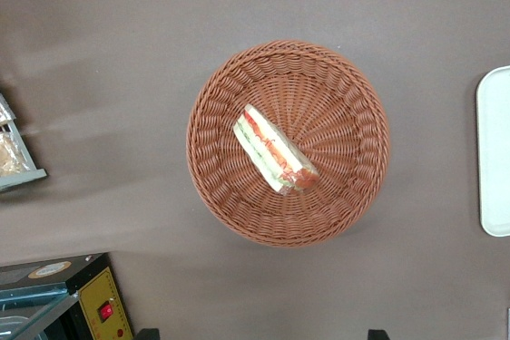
Between the round reddish-brown wicker basket and the triangular white-bread sandwich, the object deeper in the scene is the round reddish-brown wicker basket.
The width across the triangular white-bread sandwich works out to 55 millimeters.
To fit around the round reddish-brown wicker basket, the fingers should spread 287 millimeters.
The distance of the round reddish-brown wicker basket at (303, 85) from the triangular white-bread sandwich at (285, 168) is about 155 millimeters.
